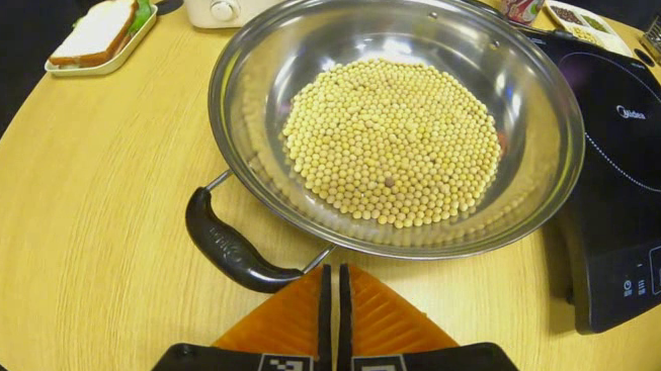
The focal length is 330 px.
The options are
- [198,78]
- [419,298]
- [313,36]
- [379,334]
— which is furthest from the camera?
[198,78]

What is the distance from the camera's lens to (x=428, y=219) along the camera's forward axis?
21.0cm

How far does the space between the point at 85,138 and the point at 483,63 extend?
0.386m

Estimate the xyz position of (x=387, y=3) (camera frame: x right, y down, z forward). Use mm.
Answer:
(50, -182, 241)

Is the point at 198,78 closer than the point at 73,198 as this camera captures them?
No

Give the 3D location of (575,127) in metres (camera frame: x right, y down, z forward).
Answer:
(0.165, -0.036, 0.169)

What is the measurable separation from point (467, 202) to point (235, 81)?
0.188 m

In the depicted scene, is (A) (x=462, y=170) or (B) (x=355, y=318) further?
(A) (x=462, y=170)

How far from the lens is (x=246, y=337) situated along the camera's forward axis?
9.5cm

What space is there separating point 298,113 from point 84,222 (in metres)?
0.210

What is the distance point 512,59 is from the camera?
22.4cm

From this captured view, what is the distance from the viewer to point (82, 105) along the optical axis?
0.266m

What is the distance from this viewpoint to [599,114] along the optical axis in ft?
0.668

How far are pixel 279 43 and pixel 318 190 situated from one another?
13.8 centimetres

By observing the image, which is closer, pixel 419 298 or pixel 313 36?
pixel 419 298

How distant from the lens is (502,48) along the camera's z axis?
0.745 ft

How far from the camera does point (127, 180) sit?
23.1 centimetres

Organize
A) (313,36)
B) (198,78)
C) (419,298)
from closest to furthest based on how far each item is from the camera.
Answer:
(419,298) → (313,36) → (198,78)

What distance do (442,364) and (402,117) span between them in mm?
213

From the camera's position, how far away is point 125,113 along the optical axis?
26.3 cm

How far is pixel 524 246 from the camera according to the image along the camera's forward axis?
0.683 feet

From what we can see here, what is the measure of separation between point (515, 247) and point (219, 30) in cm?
39.2

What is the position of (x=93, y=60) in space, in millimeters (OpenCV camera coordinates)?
(-274, -145, 269)
